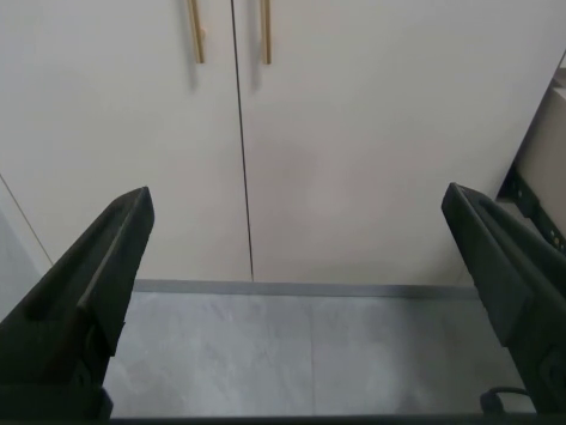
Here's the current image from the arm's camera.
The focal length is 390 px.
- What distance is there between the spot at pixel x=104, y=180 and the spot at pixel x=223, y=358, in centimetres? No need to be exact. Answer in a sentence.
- The direct distance between the spot at pixel x=104, y=180 and the spot at pixel x=223, y=358 works out to 40 cm.
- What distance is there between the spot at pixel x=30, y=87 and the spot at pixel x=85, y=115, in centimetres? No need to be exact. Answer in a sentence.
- The direct distance between the spot at pixel x=30, y=87 and the spot at pixel x=85, y=115 works out to 7 cm.
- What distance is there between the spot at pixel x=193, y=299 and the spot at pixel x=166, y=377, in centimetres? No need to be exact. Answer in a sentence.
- The direct distance between the spot at pixel x=193, y=299 and the spot at pixel x=166, y=377 works out to 17 cm.
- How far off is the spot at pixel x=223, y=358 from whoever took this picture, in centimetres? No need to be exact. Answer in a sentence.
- From the viewpoint of this photo, the spot at pixel x=223, y=358 is 75 cm away.
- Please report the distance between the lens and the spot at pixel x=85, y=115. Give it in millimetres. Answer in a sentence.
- Looking through the camera, the spot at pixel x=85, y=115 is about 509 mm away.
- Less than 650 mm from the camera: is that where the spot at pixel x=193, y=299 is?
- No
